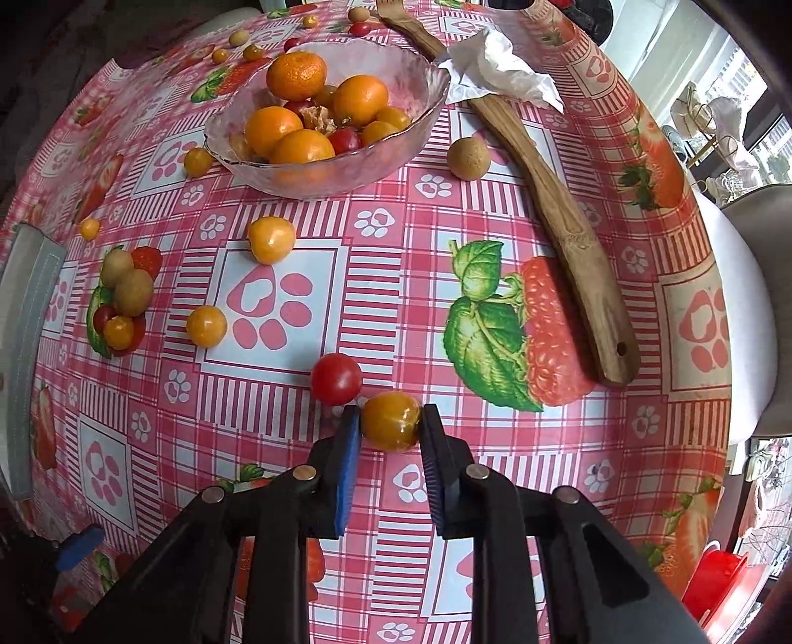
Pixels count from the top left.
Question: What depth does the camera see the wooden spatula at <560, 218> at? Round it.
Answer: 14 cm from the camera.

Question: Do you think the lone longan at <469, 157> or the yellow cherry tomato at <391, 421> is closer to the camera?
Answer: Closer: the yellow cherry tomato

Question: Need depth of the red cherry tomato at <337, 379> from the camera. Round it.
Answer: The camera is 12 cm from the red cherry tomato at <337, 379>.

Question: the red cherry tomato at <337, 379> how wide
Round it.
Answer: That'd be about 2 cm.

